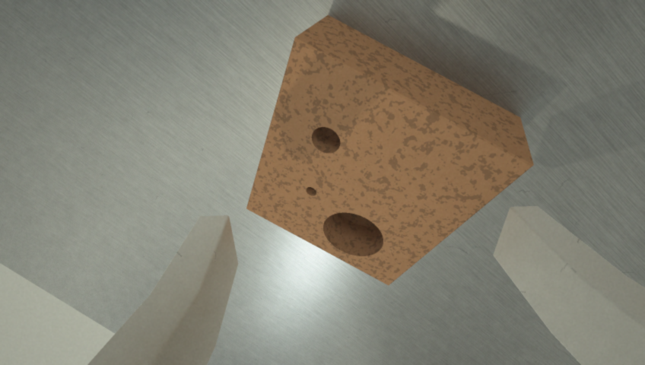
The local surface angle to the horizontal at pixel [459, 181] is 0 degrees.
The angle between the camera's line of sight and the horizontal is 46 degrees.
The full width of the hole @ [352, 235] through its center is 1 in.
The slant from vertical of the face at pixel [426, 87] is 0 degrees.
